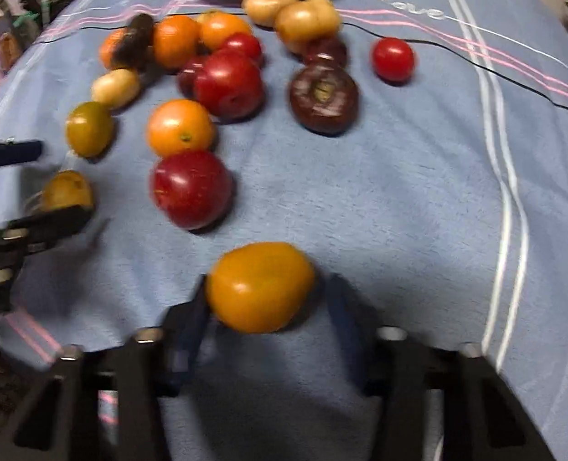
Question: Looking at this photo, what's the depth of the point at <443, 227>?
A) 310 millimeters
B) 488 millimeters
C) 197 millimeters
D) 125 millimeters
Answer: D) 125 millimeters

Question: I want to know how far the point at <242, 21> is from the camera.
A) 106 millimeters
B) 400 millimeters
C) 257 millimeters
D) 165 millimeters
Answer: D) 165 millimeters

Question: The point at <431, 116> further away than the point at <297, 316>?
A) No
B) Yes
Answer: B) Yes

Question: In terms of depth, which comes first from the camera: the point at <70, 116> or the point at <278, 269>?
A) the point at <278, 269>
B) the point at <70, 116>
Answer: A) the point at <278, 269>

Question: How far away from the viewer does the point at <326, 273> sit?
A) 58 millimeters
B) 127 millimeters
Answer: B) 127 millimeters

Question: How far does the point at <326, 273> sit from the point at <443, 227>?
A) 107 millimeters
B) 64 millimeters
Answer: B) 64 millimeters

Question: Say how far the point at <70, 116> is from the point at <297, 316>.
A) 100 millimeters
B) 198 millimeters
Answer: B) 198 millimeters

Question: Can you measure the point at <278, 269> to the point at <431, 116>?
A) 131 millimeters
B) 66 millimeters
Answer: A) 131 millimeters

